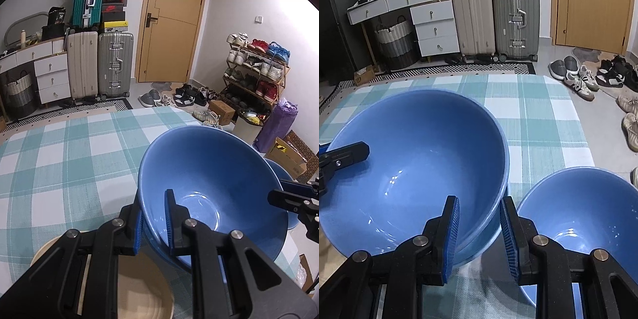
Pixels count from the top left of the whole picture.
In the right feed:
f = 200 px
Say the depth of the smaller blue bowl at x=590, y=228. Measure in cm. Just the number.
25
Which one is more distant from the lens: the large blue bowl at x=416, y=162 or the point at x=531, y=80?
point at x=531, y=80
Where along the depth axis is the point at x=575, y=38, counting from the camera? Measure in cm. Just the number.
187
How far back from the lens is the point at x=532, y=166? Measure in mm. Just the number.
358
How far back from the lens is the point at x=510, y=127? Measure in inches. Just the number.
17
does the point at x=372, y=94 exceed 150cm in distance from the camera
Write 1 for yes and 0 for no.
0
